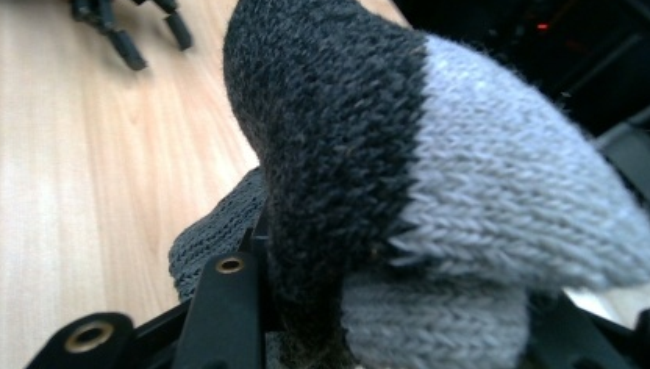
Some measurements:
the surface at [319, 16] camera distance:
77 millimeters
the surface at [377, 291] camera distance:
60 millimeters
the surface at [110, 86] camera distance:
356 millimeters
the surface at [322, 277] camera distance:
65 millimeters
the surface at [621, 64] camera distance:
1594 millimeters
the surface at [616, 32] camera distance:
1577 millimeters
